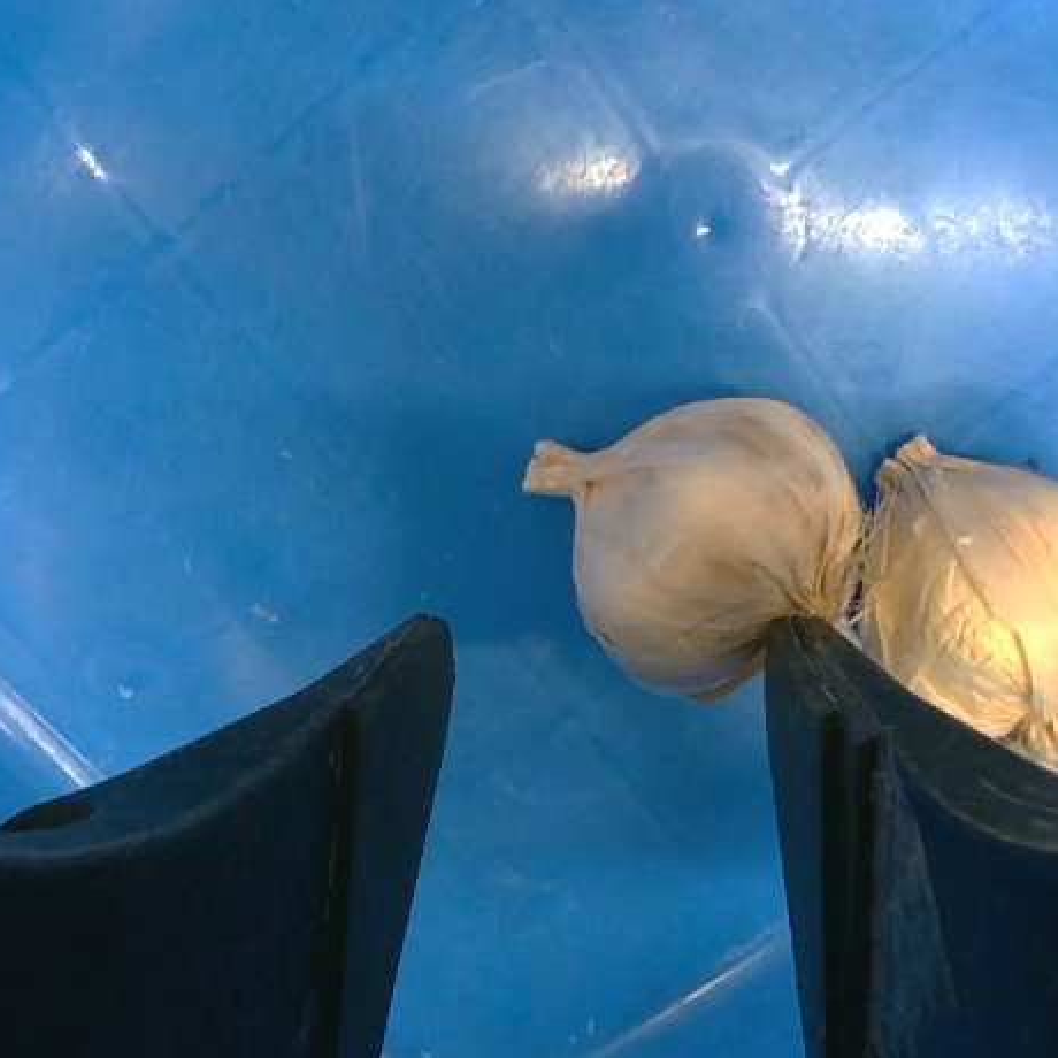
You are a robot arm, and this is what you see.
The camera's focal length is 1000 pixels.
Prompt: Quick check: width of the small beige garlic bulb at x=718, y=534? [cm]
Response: About 4.4 centimetres.

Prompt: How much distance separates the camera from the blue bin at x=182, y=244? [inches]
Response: About 6.5 inches.

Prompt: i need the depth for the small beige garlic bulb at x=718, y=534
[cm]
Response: About 14.1 centimetres.

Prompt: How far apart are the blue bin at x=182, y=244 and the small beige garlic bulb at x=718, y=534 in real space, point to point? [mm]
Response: About 104 millimetres.

